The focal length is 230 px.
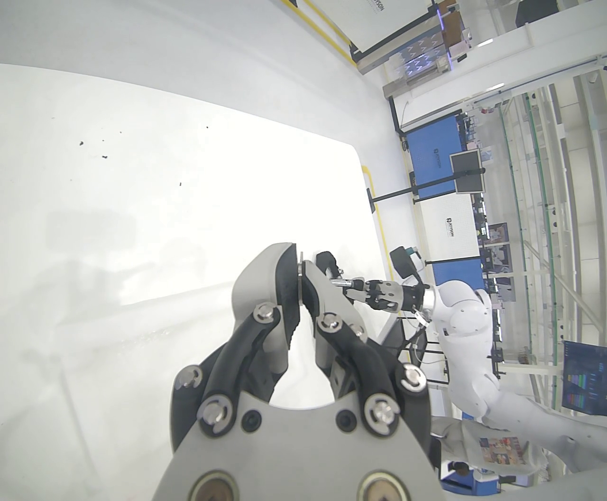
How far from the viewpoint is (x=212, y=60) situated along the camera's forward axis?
4.167ft

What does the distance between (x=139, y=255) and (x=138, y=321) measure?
0.068 m

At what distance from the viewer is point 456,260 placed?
3.916m

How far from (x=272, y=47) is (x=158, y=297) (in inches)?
88.37

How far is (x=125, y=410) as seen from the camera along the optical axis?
0.190 metres

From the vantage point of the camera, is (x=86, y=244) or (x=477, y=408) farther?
(x=477, y=408)

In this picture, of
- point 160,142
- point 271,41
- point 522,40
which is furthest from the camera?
point 522,40

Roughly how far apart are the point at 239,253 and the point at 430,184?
242.9cm

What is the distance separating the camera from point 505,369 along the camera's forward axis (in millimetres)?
3455

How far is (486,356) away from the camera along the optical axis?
46.1cm

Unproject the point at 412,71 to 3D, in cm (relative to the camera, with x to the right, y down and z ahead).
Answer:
(183.6, -303.1, 346.5)

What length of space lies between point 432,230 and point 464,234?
49.7 cm

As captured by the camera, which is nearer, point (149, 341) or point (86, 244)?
point (86, 244)

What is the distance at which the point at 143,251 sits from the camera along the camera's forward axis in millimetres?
234

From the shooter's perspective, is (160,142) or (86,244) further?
(160,142)

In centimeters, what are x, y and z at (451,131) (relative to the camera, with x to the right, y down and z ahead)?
(255.5, -214.7, 364.2)

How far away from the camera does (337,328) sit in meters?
0.085

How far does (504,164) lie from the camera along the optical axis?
3.743 meters

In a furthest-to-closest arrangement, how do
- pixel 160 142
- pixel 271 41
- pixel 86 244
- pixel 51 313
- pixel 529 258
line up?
pixel 529 258
pixel 271 41
pixel 160 142
pixel 86 244
pixel 51 313

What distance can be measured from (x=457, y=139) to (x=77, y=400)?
16.130 ft

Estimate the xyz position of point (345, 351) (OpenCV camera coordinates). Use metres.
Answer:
(0.016, 0.032, 0.079)

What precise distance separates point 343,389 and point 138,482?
248mm

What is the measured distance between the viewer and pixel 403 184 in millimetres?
3864
